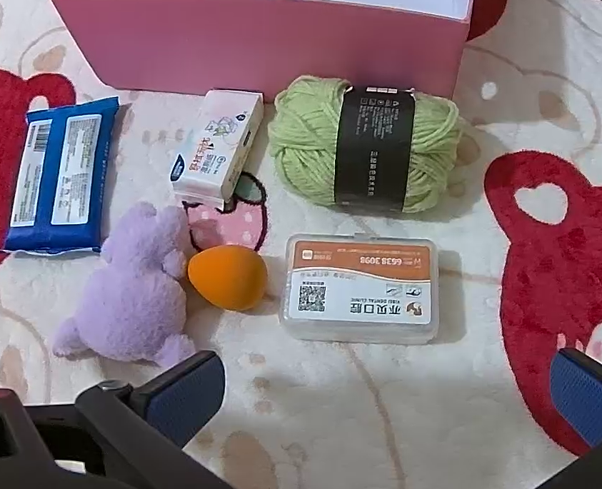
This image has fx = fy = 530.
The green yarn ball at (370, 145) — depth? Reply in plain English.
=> About 29.6 centimetres.
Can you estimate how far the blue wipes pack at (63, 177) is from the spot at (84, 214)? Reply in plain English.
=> The distance is about 3.8 centimetres.
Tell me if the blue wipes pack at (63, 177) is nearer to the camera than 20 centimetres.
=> no
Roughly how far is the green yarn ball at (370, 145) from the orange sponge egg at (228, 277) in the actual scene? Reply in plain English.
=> Estimated: 11.2 centimetres.
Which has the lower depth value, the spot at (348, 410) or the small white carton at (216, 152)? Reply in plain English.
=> Closer: the spot at (348, 410)
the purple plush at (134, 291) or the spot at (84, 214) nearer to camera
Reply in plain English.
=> Should be the purple plush at (134, 291).
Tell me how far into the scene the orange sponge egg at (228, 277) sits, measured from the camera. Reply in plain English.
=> It's about 31.2 centimetres away.
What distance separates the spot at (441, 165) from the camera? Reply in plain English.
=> Somewhere near 30.5 centimetres.
